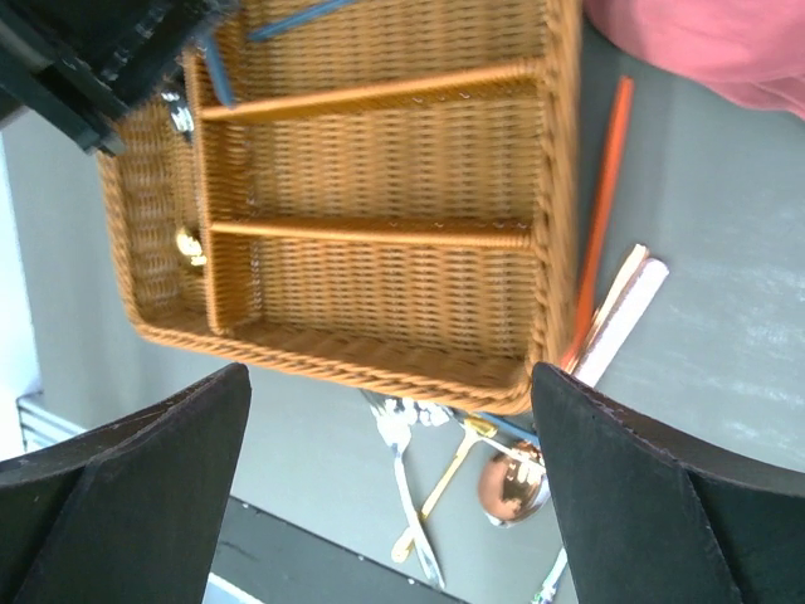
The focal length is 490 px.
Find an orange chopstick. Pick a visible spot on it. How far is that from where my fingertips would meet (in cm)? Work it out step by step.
Where the fingertips would meet: pixel (390, 373), depth ≈ 14.9 cm
Orange chopstick: pixel (621, 107), depth ≈ 27.8 cm
Forward = object depth - fingertip depth = 27.8 - 14.9 = 12.9 cm
Right of the fingertips ≈ 12.9 cm
Down from the fingertips ≈ -13.3 cm
Distance = sqrt(forward^2 + right^2 + down^2) = sqrt(12.9^2 + 12.9^2 + (-13.3)^2) = 22.6 cm
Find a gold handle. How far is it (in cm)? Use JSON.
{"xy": [404, 544], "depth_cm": 43.0}
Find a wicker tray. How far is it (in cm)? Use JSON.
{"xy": [381, 189], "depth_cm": 36.2}
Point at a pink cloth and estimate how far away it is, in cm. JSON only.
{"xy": [742, 47], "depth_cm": 23.4}
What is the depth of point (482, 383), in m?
0.304
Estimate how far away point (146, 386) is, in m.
0.578
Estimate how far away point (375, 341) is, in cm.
38.4
